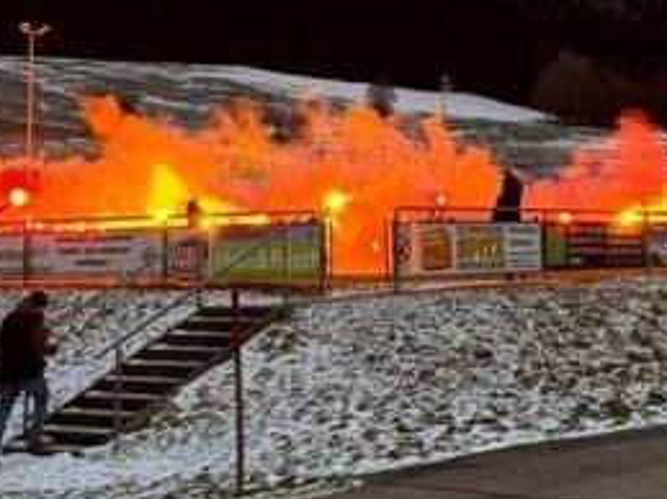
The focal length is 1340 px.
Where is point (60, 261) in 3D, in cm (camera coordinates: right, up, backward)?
(-531, -20, -2688)

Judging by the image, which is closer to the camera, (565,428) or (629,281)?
(565,428)

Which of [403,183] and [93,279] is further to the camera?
[403,183]

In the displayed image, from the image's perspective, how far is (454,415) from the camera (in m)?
16.9

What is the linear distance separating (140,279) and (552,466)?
491 inches

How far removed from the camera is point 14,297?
25407 mm

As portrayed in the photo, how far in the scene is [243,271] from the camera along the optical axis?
23.1 m

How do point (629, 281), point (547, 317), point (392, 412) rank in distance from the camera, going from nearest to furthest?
point (392, 412) → point (547, 317) → point (629, 281)

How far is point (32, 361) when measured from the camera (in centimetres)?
1700

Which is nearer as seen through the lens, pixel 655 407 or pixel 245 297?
pixel 655 407

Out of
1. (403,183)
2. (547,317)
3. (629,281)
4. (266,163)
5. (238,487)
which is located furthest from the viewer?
(266,163)

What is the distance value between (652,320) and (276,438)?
276 inches

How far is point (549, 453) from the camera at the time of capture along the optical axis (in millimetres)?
15204

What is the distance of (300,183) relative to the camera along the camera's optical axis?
187ft

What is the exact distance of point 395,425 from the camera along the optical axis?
16.5 m

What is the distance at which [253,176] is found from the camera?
6497cm

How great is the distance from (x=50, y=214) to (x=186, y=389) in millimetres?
29262

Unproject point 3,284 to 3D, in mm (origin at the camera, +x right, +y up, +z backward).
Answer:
(-6502, -658, -27375)

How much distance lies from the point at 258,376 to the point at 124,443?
2.11 m

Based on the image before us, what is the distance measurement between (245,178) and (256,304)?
4262 centimetres

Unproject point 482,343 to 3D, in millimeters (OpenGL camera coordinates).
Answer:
(2092, -1309, -18851)

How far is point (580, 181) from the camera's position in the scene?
7325 centimetres

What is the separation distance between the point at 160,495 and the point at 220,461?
173 centimetres
